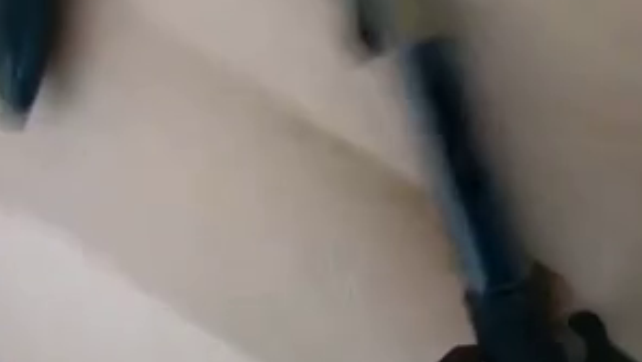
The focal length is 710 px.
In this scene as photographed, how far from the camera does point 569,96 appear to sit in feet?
0.287

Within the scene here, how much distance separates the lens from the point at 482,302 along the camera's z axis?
3.74 inches

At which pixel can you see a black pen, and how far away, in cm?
(463, 183), 9.2 cm

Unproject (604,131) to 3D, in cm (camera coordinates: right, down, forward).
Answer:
(3.6, -0.7, 8.7)

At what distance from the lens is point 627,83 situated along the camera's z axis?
0.276 ft

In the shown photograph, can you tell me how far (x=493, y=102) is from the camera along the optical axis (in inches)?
3.60

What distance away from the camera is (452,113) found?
0.090 meters

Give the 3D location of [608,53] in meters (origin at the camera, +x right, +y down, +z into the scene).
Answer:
(0.036, -0.016, 0.084)

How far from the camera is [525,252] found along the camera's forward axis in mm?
93

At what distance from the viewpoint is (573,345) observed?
0.305 feet

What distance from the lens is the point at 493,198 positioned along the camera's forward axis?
92mm
